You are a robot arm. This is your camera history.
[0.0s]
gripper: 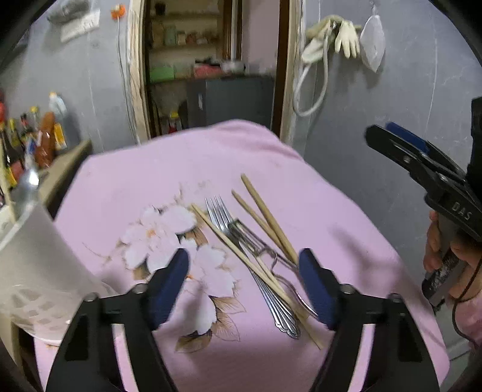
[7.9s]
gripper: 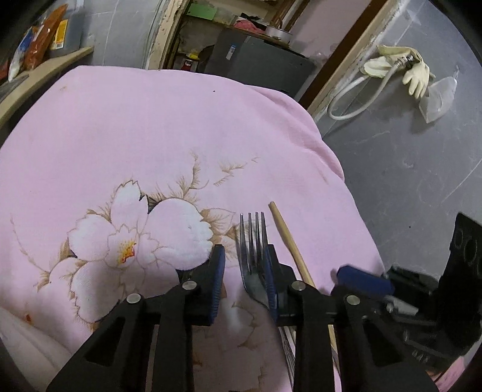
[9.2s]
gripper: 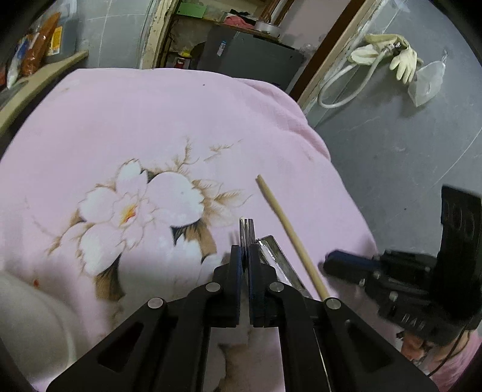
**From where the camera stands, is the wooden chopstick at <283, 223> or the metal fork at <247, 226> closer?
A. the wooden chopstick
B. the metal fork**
B

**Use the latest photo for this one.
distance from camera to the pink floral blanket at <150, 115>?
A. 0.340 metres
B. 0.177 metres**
B

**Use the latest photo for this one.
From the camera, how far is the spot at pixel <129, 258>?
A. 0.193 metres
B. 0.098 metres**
B

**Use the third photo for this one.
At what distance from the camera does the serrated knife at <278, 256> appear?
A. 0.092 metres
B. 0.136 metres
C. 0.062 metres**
B

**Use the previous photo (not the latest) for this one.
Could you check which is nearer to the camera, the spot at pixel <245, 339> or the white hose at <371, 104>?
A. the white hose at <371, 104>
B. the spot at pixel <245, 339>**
B

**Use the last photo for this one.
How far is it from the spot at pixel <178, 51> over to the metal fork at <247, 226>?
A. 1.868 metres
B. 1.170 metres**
A

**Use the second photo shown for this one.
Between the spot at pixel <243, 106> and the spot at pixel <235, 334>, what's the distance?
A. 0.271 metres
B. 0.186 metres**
A

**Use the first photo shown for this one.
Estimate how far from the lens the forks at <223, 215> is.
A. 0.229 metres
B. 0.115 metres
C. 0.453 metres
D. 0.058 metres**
A

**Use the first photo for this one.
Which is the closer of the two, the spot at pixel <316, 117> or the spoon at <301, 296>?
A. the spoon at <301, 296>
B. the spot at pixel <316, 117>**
A

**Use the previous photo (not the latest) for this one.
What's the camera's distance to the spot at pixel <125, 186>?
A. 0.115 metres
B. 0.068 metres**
A

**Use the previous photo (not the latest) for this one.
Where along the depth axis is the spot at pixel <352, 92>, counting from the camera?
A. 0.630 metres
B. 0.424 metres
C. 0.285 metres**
A

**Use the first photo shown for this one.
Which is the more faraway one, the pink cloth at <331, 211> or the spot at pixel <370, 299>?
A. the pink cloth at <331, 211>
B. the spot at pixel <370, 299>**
A

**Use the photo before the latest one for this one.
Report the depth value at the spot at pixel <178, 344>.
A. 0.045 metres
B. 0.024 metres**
A

